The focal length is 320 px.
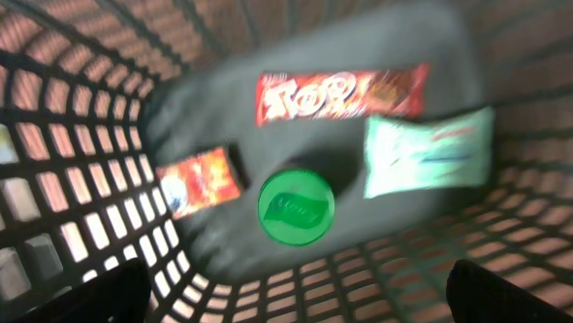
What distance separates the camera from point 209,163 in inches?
12.30

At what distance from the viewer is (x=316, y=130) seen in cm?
33.8

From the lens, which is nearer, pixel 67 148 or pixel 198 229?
pixel 67 148

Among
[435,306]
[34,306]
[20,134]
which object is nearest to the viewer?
[34,306]

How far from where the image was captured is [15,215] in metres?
0.178

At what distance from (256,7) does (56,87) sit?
15.3 centimetres

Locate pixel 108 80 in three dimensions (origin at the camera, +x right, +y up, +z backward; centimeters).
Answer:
(-14.6, 6.6, -26.1)

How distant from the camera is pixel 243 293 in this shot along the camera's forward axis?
1.051 ft

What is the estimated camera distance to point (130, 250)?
258 mm

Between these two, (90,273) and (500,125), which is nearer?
(90,273)

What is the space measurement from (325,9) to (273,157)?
0.503 ft

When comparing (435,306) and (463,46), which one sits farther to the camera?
(463,46)

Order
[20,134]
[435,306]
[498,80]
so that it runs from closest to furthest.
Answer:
[20,134]
[435,306]
[498,80]

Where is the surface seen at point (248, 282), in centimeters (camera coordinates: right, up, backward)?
(-4.1, -13.0, -33.8)

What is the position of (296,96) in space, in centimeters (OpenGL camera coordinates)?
(1.0, 6.5, -31.8)

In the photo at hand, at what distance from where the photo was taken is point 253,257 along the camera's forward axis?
1.150 ft

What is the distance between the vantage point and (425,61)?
1.085 ft

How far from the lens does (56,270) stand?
0.626ft

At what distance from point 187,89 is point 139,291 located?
27.2cm

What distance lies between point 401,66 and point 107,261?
1.060 ft

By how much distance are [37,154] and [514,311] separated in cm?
25.2

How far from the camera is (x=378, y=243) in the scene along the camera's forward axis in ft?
1.056

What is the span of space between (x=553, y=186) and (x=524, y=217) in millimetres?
37
